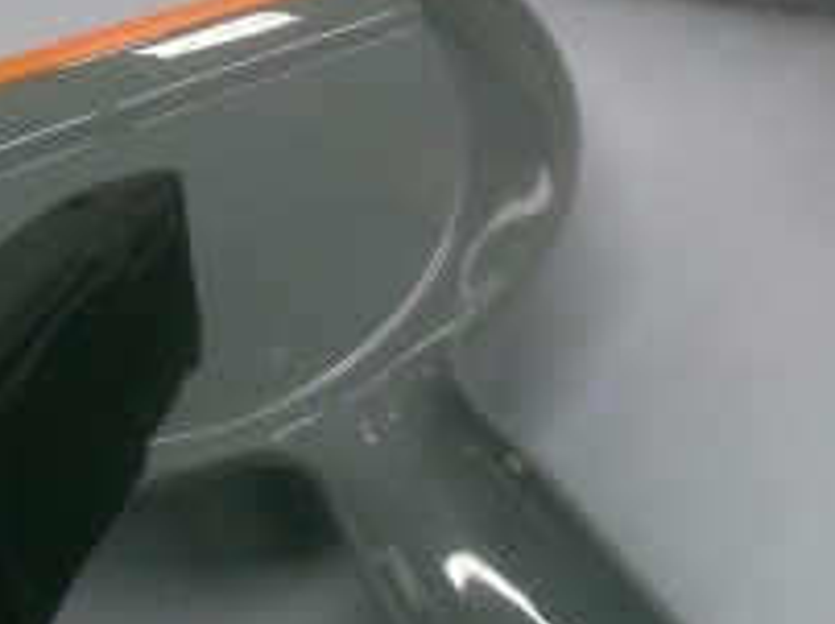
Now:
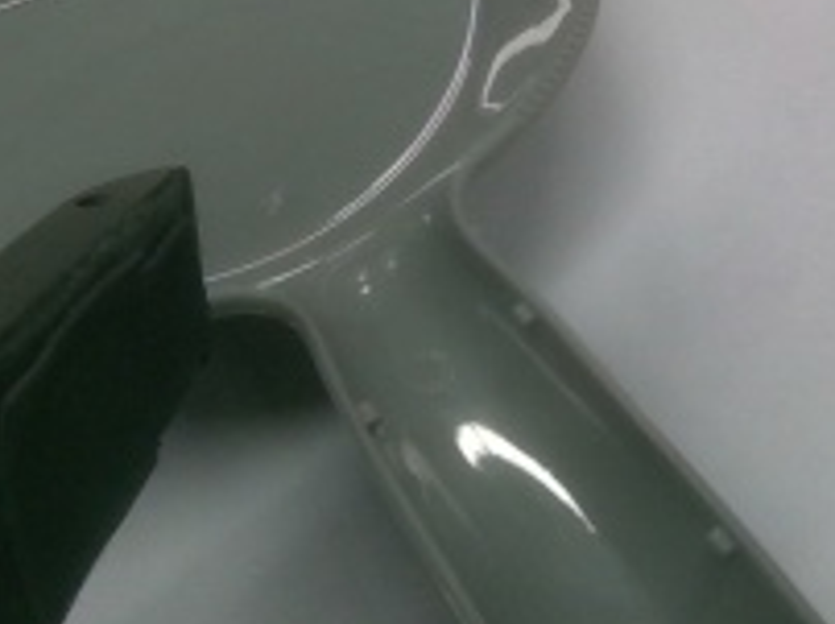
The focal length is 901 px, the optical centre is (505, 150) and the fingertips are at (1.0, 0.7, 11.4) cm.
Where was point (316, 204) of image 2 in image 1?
[318, 357]
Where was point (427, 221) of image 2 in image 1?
[427, 374]
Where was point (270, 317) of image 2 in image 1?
[282, 465]
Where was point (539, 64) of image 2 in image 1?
[524, 236]
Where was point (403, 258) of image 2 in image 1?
[403, 409]
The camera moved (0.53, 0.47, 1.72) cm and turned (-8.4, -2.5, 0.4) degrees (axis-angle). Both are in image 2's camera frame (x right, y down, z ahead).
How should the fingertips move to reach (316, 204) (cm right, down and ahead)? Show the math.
Same point in image 1: (318, 357)
Lens distortion: small
Corrected for the turn = (318, 357) rotated by (8.4, 2.5, -0.4) degrees = (363, 222)
Shift in x = 363 - 316 = 47 px
Pixels from centre = 363 - 505 = -142 px
Depth = (focal length * move right - pixels from centre * move ahead) / shift = (901 * 0.53 - (-142) * 1.72) / 47 = (477.53 - (-244.24)) / 47 = 721.77 / 47 = 15.4 cm
Right of the camera = (x - centre x) * depth / focal length = (316 - 505) * 15.4 / 901 = -3.2 cm
Down from the camera = (y - centre y) * depth / focal length = (204 - 150) * 15.4 / 901 = 0.9 cm
From the fingertips = (right, down, depth) - fingertips = (-3.2, 0.9, 15.4) - (1.0, 0.7, 11.4) = (-4.2, 0.2, 4.0) cm
Between the fingers? no
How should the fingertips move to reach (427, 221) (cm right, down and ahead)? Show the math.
Same point in image 1: (427, 374)
Lens distortion: small
Corrected for the turn = (427, 374) rotated by (8.4, 2.5, -0.4) degrees = (469, 238)
Shift in x = 469 - 427 = 42 px
Pixels from centre = 469 - 505 = -36 px
Depth = (focal length * move right - pixels from centre * move ahead) / shift = (901 * 0.53 - (-36) * 1.72) / 42 = (477.53 - (-61.92)) / 42 = 539.45 / 42 = 12.8 cm
Right of the camera = (x - centre x) * depth / focal length = (427 - 505) * 12.8 / 901 = -1.1 cm
Down from the camera = (y - centre y) * depth / focal length = (221 - 150) * 12.8 / 901 = 1.0 cm
From the fingertips = (right, down, depth) - fingertips = (-1.1, 1.0, 12.8) - (1.0, 0.7, 11.4) = (-2.1, 0.3, 1.4) cm
Between the fingers? maybe
